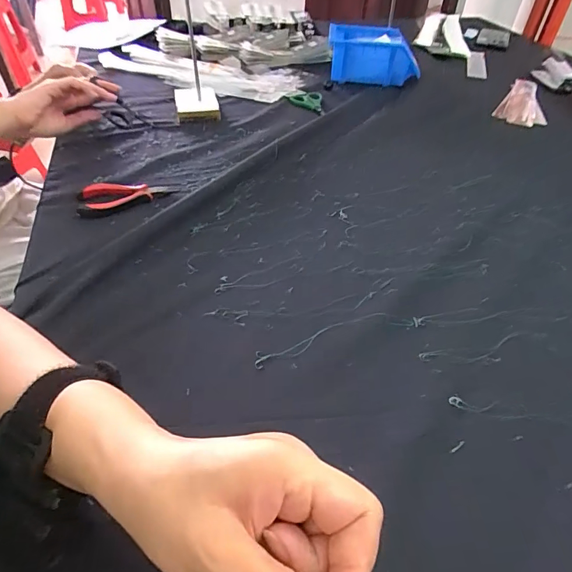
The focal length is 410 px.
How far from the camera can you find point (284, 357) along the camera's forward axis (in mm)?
356

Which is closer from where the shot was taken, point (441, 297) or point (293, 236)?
point (441, 297)

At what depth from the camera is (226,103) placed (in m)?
0.731

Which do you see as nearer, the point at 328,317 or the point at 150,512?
the point at 150,512

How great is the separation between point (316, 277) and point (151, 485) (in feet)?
0.943

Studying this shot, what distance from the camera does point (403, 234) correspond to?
1.583 feet

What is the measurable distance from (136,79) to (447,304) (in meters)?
0.739

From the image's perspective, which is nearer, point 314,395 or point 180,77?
point 314,395

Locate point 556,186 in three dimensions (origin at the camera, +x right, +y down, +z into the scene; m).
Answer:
(0.393, -0.145, 0.595)

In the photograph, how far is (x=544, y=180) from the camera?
603 mm

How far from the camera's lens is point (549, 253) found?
1.574 ft

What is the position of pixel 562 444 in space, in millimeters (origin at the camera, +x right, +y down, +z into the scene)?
(207, 119, 307)

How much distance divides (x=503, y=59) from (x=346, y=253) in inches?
32.50

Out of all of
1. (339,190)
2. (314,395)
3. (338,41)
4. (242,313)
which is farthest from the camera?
(338,41)

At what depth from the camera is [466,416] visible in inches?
12.66

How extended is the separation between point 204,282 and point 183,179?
0.674ft

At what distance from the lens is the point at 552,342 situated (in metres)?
0.380

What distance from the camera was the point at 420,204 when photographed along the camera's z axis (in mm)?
535

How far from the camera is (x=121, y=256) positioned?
420 mm

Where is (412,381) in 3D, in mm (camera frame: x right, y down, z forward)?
(106, 79, 342)

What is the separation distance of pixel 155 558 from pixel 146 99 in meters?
0.734

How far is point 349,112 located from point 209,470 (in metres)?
0.668

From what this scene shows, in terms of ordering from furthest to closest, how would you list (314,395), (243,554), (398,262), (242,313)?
(398,262) → (242,313) → (314,395) → (243,554)
